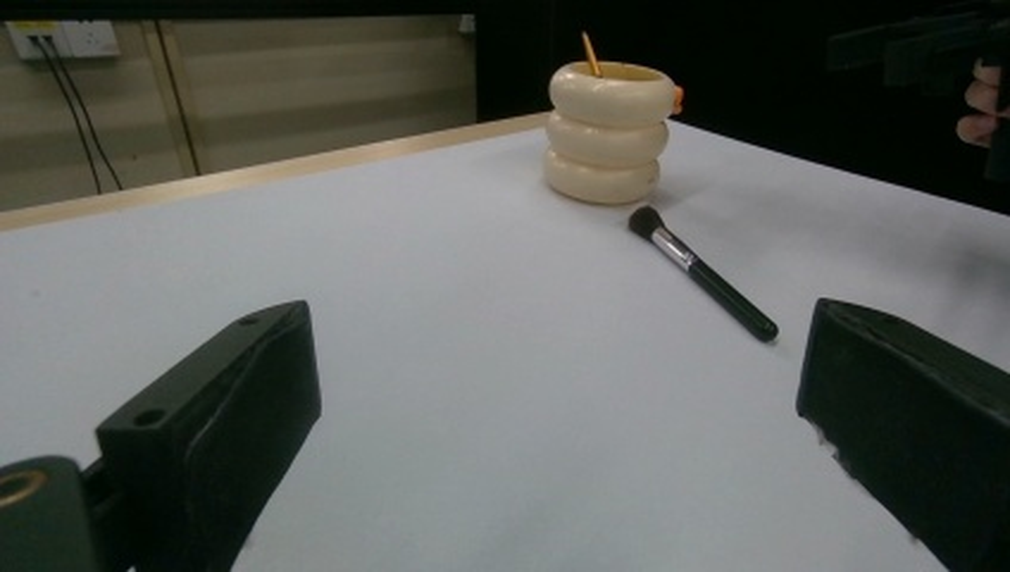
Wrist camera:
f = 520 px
Q: Quick check: the cup wider than 5.4 cm?
A: yes
